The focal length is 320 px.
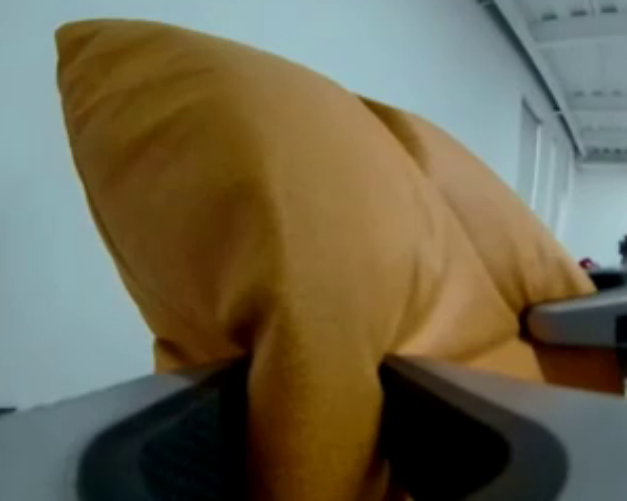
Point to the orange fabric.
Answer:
(318, 487)

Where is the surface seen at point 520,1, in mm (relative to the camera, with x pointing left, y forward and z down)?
(-1770, 1881, -2022)

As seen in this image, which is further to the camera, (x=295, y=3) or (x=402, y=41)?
(x=402, y=41)

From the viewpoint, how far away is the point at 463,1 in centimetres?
163.8

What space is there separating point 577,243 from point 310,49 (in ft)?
20.337

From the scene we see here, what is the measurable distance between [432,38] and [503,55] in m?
1.297

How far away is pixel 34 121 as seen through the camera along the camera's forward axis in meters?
0.562

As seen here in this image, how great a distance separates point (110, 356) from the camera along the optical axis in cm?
81.6

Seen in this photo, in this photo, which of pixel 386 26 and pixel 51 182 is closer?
pixel 51 182

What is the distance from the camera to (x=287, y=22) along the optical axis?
3.018 feet

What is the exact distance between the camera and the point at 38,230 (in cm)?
63.2

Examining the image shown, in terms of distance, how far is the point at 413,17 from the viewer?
1.333 metres

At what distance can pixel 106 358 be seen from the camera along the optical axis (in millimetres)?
809

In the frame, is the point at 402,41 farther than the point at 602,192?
No

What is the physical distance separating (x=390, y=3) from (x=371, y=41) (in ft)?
0.928

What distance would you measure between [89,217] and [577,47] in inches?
161.72

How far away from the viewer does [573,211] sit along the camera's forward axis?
4878 millimetres

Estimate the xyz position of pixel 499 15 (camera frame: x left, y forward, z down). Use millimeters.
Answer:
(-1645, 2063, -1978)
